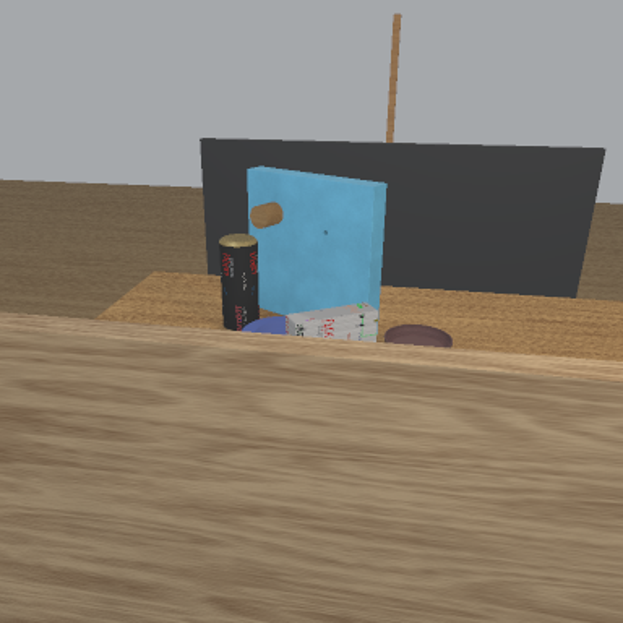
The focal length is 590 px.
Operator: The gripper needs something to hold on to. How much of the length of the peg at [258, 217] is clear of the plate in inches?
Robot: Roughly 1.4 inches.
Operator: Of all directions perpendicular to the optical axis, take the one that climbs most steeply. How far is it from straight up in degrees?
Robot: Roughly 23 deg.
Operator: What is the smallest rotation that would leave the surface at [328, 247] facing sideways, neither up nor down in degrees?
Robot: Roughly 0 deg.
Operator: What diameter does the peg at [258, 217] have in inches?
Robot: Roughly 1.3 inches.
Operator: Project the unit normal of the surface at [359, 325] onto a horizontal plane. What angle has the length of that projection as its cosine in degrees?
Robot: Roughly 0 deg.
